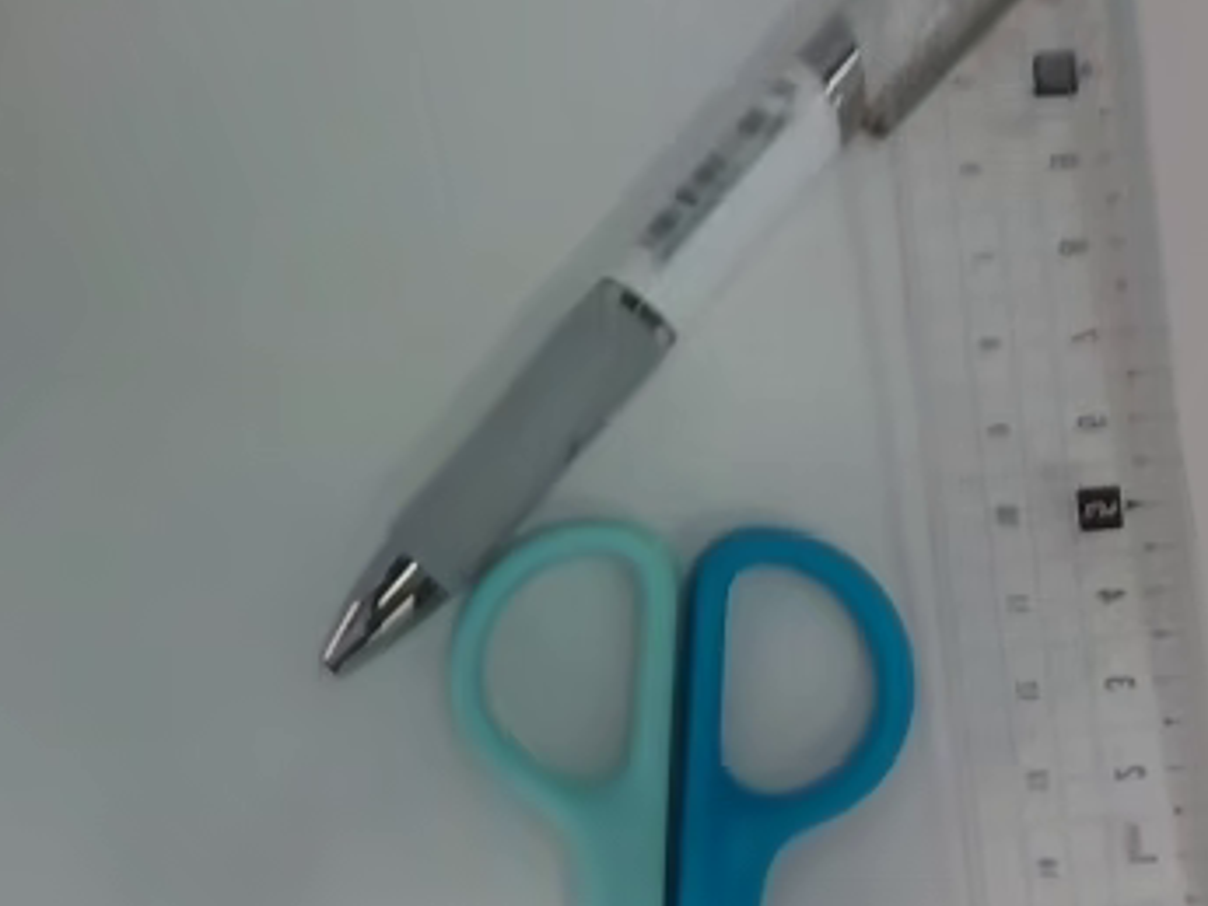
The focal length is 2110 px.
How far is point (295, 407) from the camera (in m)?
0.258
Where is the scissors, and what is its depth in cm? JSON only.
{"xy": [670, 844], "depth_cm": 24.8}
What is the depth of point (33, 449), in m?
0.260
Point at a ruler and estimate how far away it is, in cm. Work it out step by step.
Position in the image: (1066, 638)
Opposite edges: (909, 330), (1160, 303)
Apparent size = sqrt((1160 - 909)**2 + (330 - 303)**2) = 252 px
True size ~ 2.9 cm
Depth = focal length * true size / apparent size = 2110 * 2.9 / 252 = 24.3 cm
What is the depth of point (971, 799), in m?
0.247
